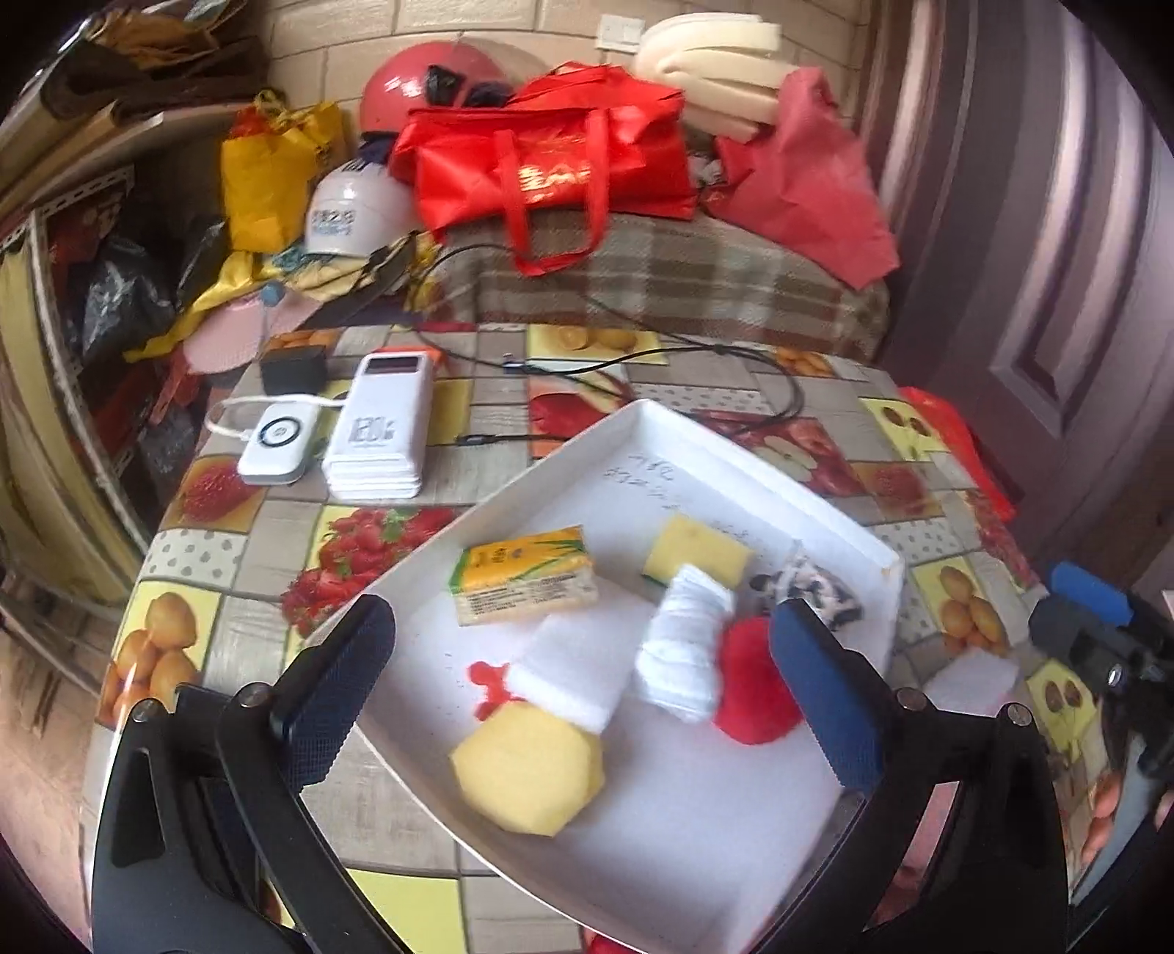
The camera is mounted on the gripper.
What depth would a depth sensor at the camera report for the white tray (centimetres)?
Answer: 17.1 cm.
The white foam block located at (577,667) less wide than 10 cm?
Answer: Yep.
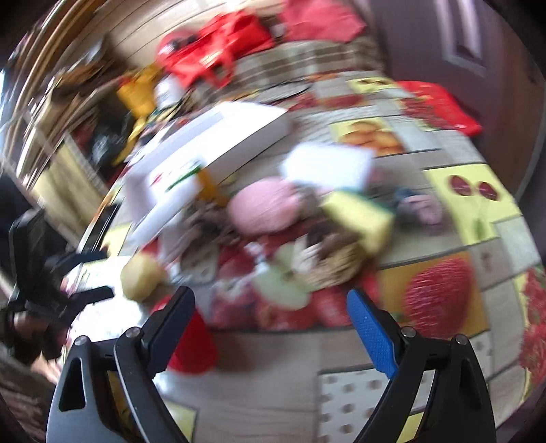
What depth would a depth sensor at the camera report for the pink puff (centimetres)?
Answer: 19.5 cm.
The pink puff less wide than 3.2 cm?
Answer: Nope.
